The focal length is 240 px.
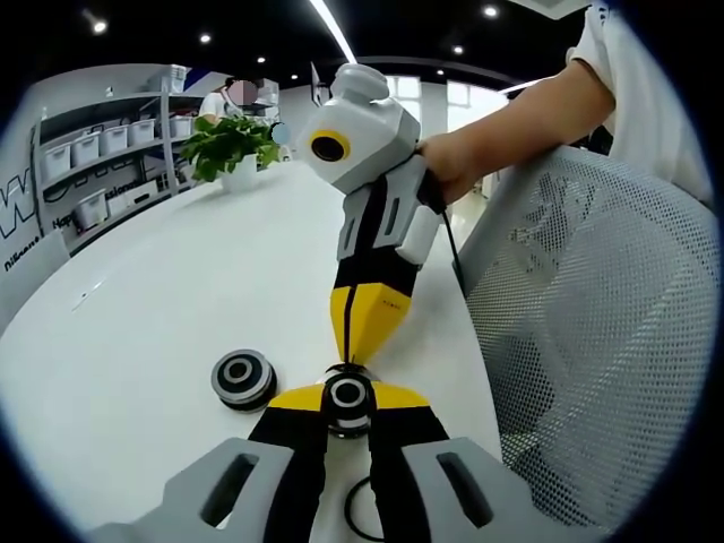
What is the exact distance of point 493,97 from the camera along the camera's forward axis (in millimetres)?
3943

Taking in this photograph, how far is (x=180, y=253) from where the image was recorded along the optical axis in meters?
0.32

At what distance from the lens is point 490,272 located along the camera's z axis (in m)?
0.23

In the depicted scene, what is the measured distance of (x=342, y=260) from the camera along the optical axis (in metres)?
0.17

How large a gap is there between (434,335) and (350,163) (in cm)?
14.4

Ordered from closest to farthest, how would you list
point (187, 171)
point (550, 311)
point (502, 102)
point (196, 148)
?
point (550, 311), point (196, 148), point (187, 171), point (502, 102)

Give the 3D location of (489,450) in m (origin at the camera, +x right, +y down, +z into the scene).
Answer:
(0.077, 0.101, 0.095)

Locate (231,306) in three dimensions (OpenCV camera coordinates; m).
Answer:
(-0.124, 0.029, 0.212)

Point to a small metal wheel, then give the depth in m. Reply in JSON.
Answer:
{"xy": [348, 399], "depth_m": 0.117}

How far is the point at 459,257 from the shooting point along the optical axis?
28.8 cm

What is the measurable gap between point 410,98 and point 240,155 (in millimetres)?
5537

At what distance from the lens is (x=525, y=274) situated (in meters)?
0.18

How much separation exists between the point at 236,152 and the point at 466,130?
0.72 metres

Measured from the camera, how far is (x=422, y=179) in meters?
0.14

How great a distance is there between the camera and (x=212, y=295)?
0.738 ft

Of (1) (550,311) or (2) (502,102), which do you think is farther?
(2) (502,102)

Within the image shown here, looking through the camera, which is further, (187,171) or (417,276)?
(187,171)

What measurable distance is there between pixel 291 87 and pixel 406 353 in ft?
21.45
